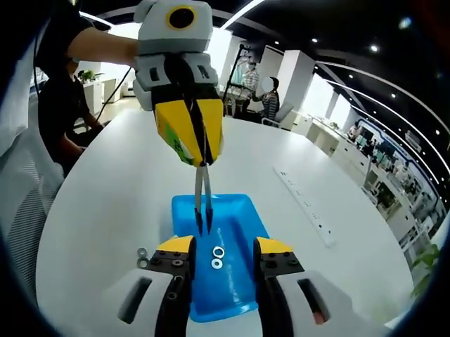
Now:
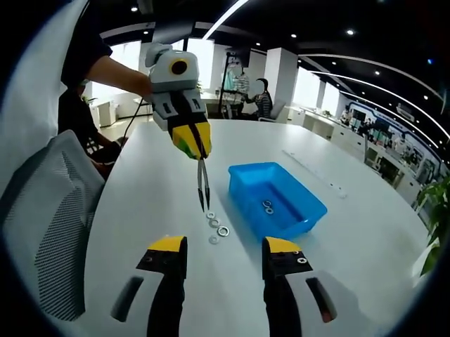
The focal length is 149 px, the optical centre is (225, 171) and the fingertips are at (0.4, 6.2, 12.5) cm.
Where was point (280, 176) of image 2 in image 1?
[246, 213]
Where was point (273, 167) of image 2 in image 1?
[242, 200]
